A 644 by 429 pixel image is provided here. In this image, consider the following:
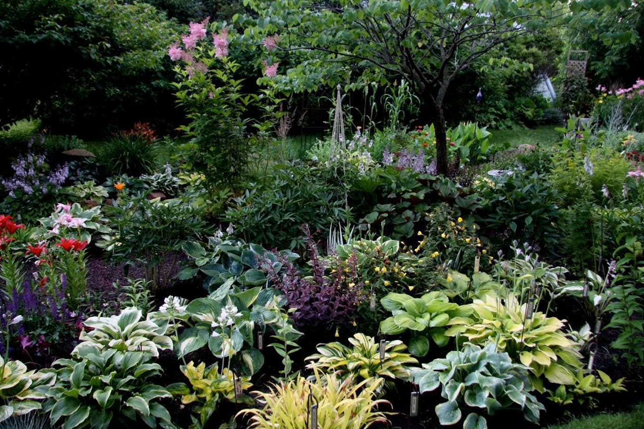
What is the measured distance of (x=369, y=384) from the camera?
235cm

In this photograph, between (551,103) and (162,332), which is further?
(551,103)

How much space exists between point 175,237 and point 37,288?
3.02 feet

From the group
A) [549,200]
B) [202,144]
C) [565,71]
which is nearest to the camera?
[549,200]

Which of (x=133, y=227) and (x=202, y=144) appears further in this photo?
(x=202, y=144)

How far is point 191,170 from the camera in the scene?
5077mm

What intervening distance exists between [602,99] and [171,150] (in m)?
10.3

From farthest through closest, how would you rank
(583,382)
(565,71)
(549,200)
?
(565,71)
(549,200)
(583,382)

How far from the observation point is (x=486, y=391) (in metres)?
2.20

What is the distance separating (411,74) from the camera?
4.42 m

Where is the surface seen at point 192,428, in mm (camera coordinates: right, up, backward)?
(-592, -981, -2192)

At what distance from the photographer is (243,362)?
2.57 meters

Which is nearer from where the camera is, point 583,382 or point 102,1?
point 583,382

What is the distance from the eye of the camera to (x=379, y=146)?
7184mm

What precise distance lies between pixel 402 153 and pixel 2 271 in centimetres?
450

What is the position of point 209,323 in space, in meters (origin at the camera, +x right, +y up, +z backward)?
(-0.62, -0.61, -2.67)

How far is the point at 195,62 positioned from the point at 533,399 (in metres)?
4.16

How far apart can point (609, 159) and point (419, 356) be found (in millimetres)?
4299

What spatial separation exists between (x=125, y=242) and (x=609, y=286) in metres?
3.36

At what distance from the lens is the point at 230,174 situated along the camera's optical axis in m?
4.91

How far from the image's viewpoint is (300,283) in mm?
2933

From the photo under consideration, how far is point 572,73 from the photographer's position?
13.3m

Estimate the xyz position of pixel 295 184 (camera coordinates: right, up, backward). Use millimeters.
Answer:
(-218, 247, -3964)
